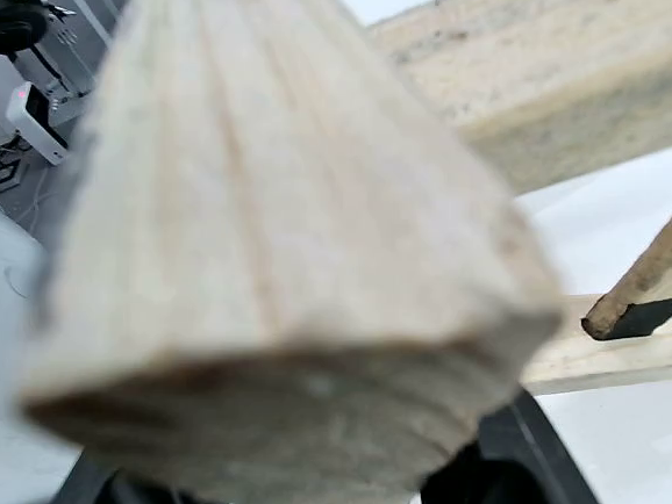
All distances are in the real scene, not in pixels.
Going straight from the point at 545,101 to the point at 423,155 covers 1.8 cm.
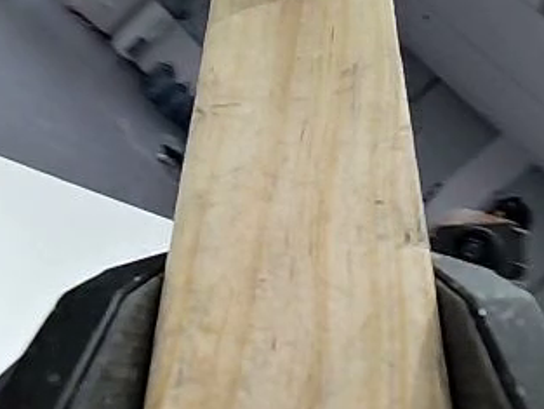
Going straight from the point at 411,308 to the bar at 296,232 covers 2.2 cm.
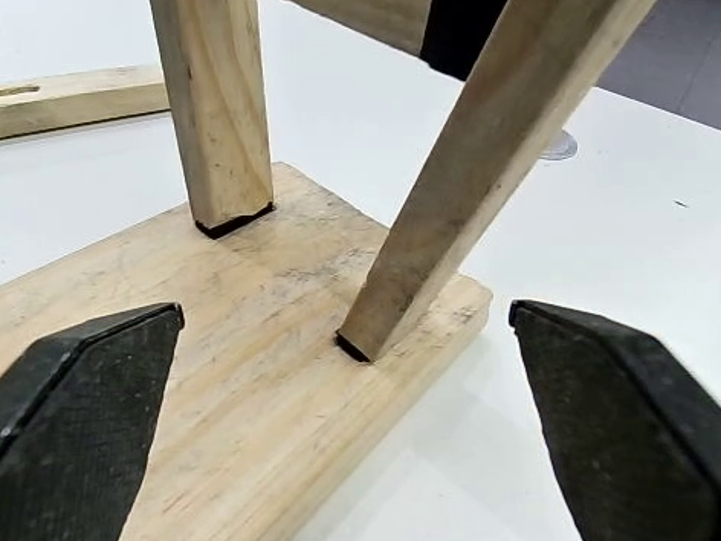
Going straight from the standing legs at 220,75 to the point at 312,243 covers 7.6 cm.
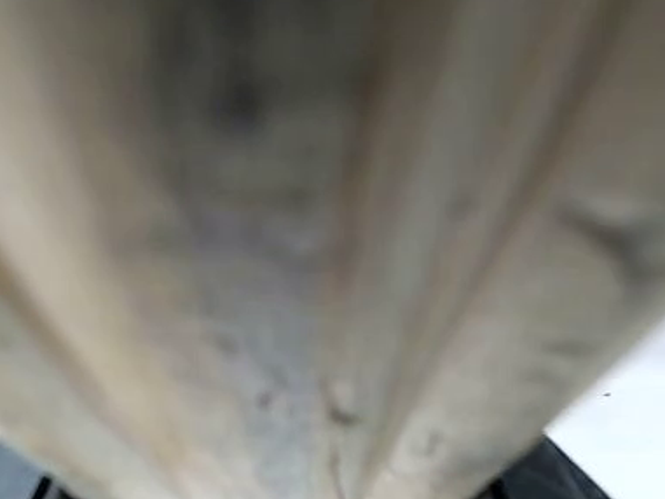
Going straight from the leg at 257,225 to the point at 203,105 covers 0.9 cm.
